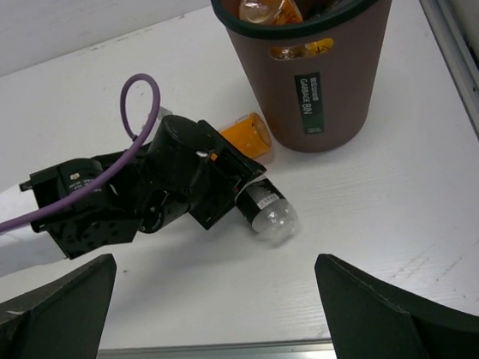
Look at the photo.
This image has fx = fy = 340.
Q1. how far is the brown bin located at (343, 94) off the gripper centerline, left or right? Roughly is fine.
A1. right: 15cm

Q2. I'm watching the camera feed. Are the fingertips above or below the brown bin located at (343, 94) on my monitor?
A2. below

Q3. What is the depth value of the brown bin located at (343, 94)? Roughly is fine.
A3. 40cm

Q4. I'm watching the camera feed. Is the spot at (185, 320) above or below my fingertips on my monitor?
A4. below

